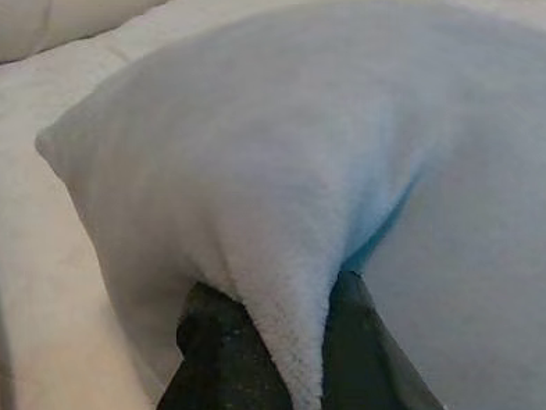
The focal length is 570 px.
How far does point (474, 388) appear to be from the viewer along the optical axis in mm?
94

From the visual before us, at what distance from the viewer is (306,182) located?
83 mm

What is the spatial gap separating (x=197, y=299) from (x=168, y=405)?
0.055 ft

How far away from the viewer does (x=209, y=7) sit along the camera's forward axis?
93.6 cm

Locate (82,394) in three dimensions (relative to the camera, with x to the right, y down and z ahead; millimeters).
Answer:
(-125, 124, 359)

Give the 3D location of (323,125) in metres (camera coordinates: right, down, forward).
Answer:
(0.009, -0.013, 0.101)

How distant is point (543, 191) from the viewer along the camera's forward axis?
4.75 inches

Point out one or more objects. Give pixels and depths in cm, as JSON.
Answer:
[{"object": "grey pillow", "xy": [453, 195], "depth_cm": 11.5}]

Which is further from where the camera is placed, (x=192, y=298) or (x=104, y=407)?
(x=104, y=407)

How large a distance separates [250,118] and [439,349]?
2.09 inches

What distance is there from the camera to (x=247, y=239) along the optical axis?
7.6cm

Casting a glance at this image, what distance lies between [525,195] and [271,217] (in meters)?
0.066

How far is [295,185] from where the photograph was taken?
0.269 ft

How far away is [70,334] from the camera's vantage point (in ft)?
1.329

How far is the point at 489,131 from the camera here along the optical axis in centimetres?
12.9

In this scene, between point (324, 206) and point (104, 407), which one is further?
point (104, 407)

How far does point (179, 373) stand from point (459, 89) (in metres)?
0.100

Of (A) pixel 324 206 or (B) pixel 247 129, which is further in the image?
(B) pixel 247 129
